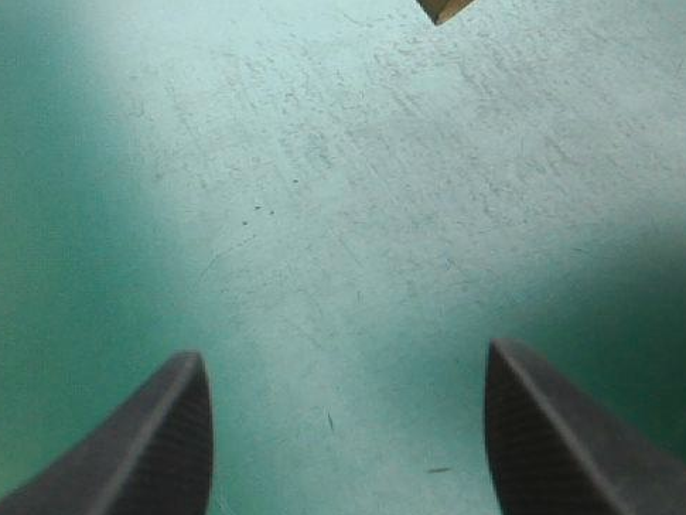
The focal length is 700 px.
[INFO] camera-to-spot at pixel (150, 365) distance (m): 0.352
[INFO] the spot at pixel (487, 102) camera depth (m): 0.456
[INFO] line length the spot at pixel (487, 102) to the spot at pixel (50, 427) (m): 0.319
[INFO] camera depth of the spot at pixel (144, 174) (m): 0.457
